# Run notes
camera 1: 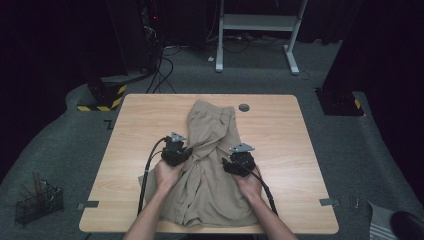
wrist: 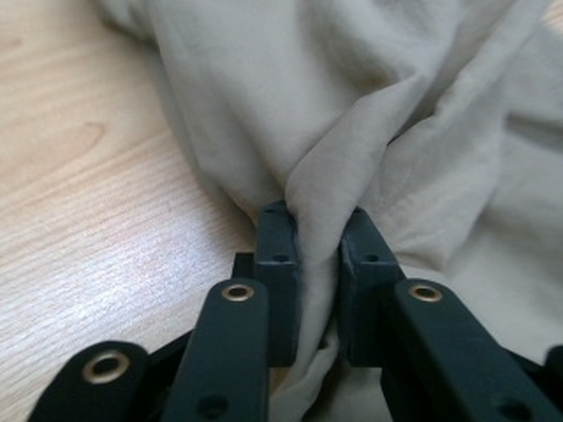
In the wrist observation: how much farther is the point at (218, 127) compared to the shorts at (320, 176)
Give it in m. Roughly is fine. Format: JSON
{"value_m": 0.03}
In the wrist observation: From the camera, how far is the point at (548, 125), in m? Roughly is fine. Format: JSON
{"value_m": 0.17}
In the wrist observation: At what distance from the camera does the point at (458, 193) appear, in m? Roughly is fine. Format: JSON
{"value_m": 0.12}
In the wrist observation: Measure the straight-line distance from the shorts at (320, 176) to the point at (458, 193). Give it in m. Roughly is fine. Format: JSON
{"value_m": 0.05}
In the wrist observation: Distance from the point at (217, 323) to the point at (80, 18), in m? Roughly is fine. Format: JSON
{"value_m": 0.19}
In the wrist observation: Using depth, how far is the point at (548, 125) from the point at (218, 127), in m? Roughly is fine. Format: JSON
{"value_m": 0.15}
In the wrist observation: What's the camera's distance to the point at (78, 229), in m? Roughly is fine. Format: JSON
{"value_m": 0.13}
